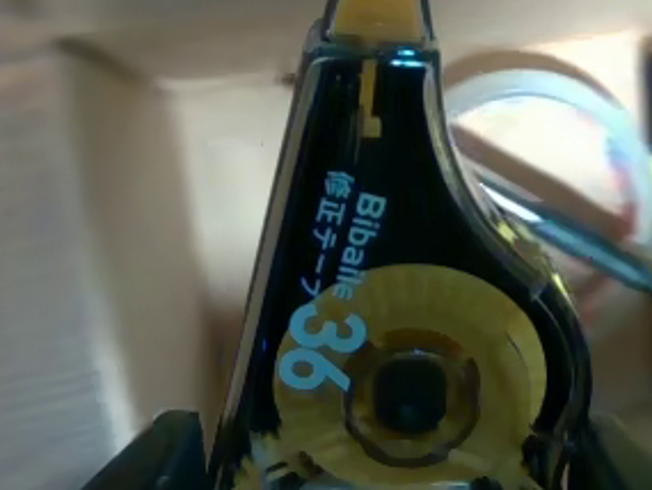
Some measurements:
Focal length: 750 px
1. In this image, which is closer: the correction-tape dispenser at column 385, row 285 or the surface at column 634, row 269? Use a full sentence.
Of the correction-tape dispenser at column 385, row 285 and the surface at column 634, row 269, the one in front from the camera's view is the correction-tape dispenser at column 385, row 285.
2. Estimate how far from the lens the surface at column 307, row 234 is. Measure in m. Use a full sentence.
The camera is separated from the surface at column 307, row 234 by 0.069 m.
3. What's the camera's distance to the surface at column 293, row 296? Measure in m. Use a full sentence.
Looking through the camera, the surface at column 293, row 296 is about 0.071 m away.
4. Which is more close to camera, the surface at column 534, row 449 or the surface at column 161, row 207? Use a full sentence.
Looking at the surface at column 534, row 449 and the surface at column 161, row 207, the camera sits closer to the surface at column 534, row 449.
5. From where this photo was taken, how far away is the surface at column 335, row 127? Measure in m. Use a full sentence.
As far as I can tell, the surface at column 335, row 127 is 0.066 m from the camera.
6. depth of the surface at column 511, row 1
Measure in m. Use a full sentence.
From where the picture was taken, the surface at column 511, row 1 is about 0.171 m away.
